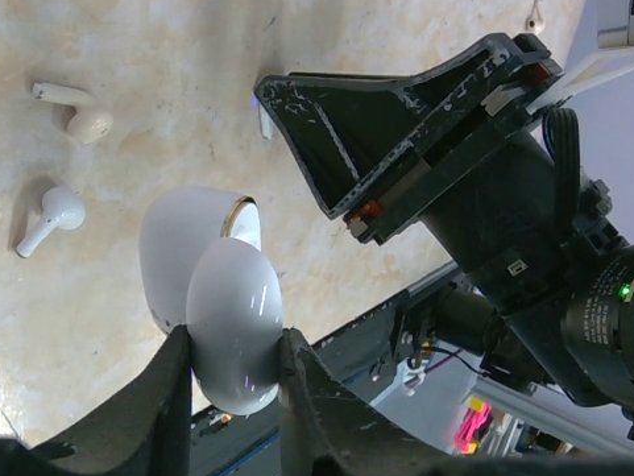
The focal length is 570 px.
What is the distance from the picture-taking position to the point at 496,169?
236 mm

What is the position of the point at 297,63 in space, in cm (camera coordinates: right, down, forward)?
(-1.2, -9.5, 31.8)

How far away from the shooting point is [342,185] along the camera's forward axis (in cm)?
27.0

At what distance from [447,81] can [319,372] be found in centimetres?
15.2

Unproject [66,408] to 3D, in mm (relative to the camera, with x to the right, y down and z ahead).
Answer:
(-120, 81, 255)

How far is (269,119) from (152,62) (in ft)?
0.291

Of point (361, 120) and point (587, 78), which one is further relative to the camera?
point (361, 120)

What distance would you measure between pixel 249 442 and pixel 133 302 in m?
0.190

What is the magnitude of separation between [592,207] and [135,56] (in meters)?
0.190

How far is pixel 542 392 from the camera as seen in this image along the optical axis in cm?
82.4

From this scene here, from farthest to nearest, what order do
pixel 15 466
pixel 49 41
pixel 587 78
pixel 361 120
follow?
pixel 361 120 > pixel 587 78 > pixel 49 41 > pixel 15 466

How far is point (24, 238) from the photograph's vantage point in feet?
0.675

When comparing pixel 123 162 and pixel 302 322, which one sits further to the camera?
pixel 302 322

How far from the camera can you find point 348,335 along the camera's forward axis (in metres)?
0.498

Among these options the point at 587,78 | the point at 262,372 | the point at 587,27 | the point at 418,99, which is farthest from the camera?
the point at 587,27

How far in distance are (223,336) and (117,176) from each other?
5.58 inches

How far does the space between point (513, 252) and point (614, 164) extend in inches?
25.61

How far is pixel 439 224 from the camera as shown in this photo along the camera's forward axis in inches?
9.87

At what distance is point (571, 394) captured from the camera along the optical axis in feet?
0.809

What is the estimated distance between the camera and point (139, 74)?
0.762 feet

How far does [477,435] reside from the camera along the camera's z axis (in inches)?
41.66

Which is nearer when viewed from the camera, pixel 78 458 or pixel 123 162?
pixel 78 458

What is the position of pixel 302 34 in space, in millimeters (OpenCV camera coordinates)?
(-9, -109, 314)
